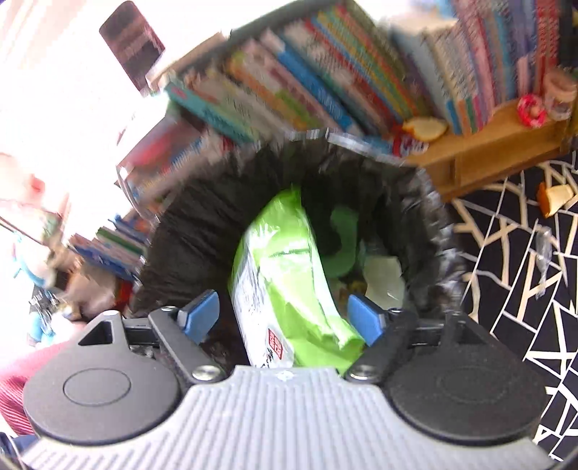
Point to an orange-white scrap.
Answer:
(556, 195)

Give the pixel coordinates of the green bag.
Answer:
[289,260]

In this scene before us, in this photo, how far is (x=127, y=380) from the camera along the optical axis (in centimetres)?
4.8

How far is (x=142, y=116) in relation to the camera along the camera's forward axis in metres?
0.293

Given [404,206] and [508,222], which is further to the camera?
[508,222]

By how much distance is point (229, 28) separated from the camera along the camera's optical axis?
19.4 cm

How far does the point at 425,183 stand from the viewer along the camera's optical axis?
0.134 m

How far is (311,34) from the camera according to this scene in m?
0.226

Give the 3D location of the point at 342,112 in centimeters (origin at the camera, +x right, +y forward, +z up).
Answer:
(7.0, 31.2, 15.1)

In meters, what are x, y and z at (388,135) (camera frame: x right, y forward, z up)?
(0.140, 0.336, 0.133)

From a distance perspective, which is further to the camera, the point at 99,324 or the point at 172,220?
the point at 172,220

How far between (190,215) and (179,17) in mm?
305

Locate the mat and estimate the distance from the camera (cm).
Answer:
[506, 289], 25.7 cm

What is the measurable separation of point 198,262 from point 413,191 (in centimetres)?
23.9

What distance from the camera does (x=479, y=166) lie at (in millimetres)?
311

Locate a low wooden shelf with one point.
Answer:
[488, 159]

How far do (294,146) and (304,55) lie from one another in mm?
133

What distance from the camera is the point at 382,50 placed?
0.239 m

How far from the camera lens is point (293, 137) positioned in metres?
0.196

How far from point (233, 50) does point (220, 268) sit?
246mm

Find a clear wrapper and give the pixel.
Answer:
[542,250]

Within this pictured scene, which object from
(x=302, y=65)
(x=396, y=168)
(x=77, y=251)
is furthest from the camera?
(x=77, y=251)
